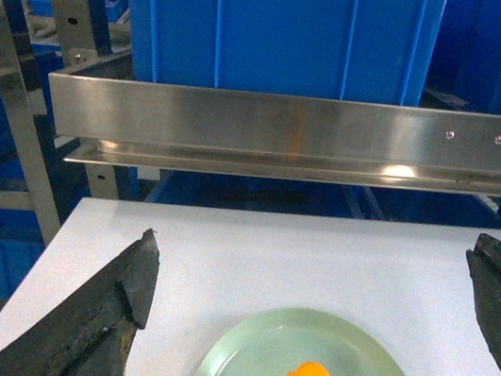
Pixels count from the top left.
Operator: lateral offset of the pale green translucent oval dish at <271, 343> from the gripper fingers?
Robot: With respect to the gripper tips, the lateral displacement of the pale green translucent oval dish at <271, 343> is 0.6 in left.
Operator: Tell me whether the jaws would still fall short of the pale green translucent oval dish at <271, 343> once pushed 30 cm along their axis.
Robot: nope
